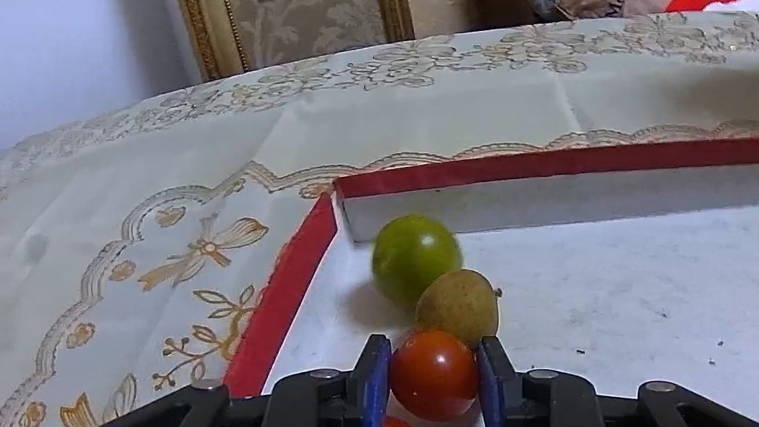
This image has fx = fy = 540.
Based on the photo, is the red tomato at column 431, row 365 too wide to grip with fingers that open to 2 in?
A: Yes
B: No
B
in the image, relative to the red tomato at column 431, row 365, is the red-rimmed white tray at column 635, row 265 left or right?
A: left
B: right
B
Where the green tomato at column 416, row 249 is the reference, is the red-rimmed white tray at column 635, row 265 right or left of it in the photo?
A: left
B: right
B
